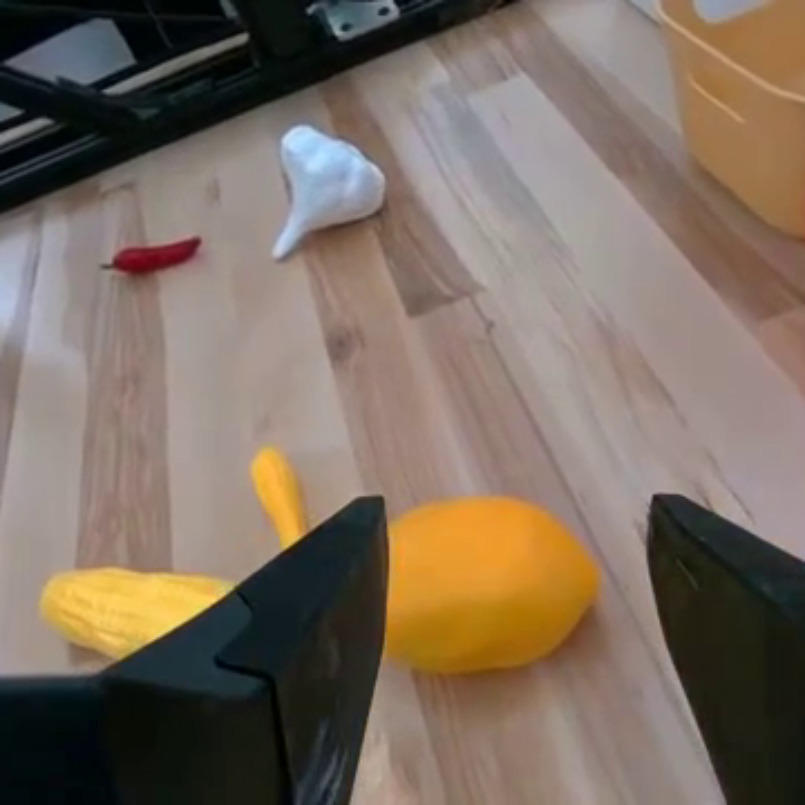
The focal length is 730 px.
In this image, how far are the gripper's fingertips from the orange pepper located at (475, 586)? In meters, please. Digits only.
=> 0.11
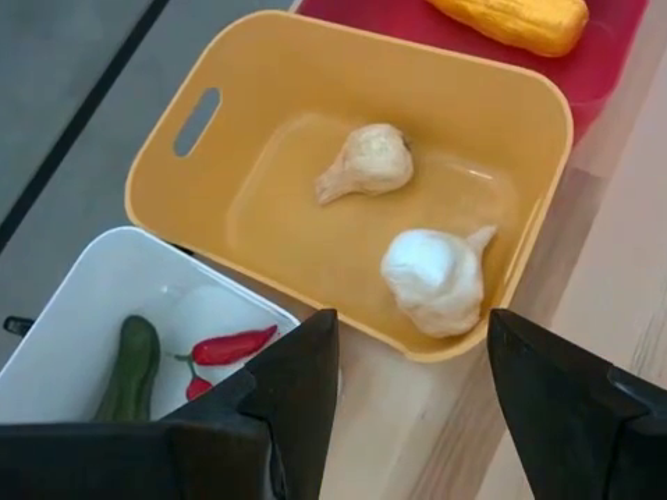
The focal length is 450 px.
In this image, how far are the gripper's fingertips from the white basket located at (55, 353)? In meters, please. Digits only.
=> 0.22
